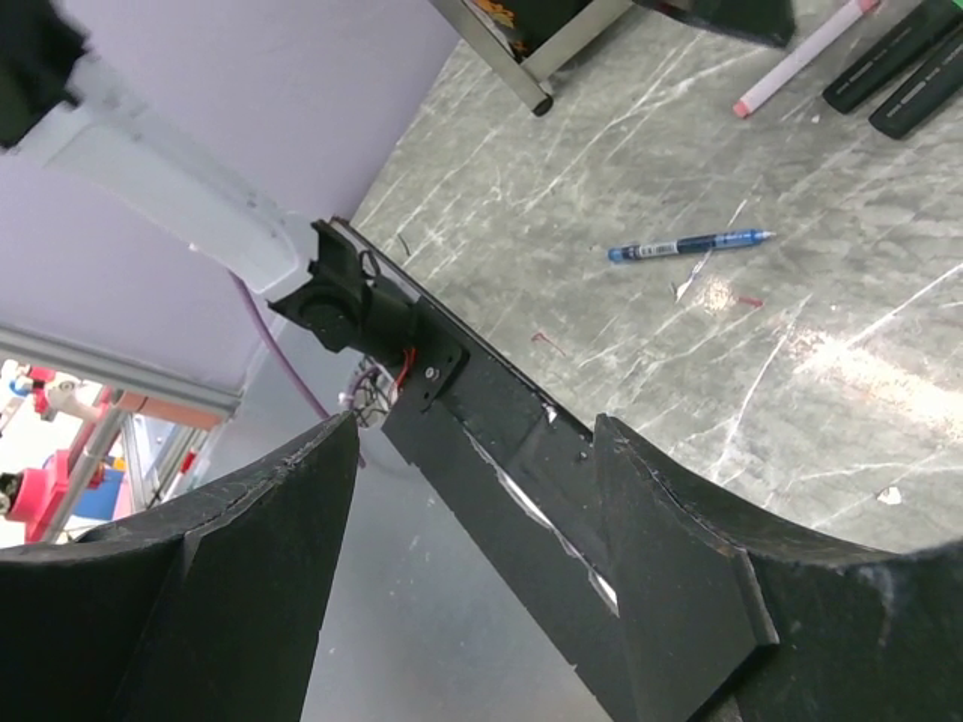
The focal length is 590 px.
Say whether the blue ballpoint is less than 40 centimetres from the pincer tips.
A. Yes
B. No
A
